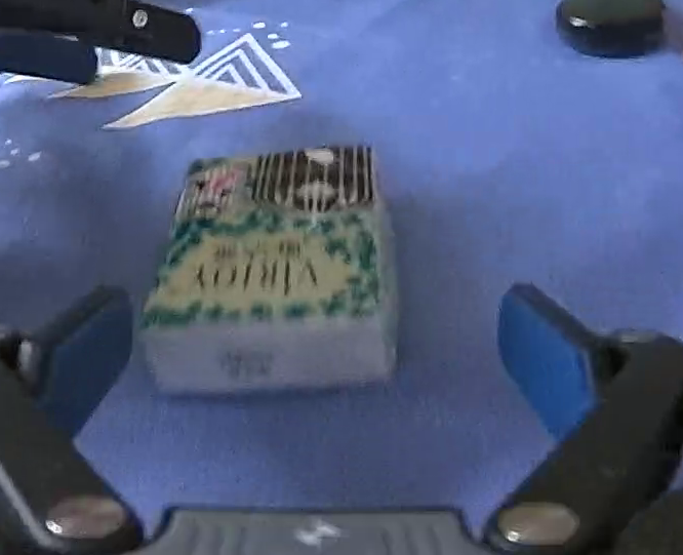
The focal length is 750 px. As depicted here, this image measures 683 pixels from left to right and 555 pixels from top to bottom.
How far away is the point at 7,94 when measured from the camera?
31.0cm

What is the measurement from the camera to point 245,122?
0.273 meters

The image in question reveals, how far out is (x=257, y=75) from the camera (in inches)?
11.84

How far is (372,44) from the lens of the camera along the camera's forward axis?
0.315 meters

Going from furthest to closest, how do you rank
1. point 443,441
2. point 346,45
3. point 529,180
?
point 346,45 > point 529,180 > point 443,441

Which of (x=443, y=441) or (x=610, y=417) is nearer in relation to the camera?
(x=610, y=417)

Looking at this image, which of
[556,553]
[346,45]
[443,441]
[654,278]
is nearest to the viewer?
[556,553]

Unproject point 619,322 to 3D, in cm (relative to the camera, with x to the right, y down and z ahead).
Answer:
(6.8, 1.3, 17.9)

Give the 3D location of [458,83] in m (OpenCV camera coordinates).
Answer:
(0.045, -0.073, 0.281)

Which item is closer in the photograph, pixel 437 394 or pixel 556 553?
pixel 556 553

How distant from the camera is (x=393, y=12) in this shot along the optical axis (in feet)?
1.121

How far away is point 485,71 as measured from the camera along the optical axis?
287mm

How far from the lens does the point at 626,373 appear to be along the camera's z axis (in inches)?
3.38

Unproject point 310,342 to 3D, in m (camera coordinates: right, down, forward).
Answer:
(-0.006, 0.014, 0.160)

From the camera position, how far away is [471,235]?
21.2 cm

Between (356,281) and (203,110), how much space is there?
14.5cm

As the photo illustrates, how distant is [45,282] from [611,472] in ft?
0.597

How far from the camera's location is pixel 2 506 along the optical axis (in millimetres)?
66

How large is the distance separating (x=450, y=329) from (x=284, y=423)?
4.7 cm

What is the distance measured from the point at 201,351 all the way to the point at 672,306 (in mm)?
114

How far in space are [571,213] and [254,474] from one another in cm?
11.6

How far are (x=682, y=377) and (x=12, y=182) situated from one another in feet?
0.770

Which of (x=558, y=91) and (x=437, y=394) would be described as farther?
(x=558, y=91)
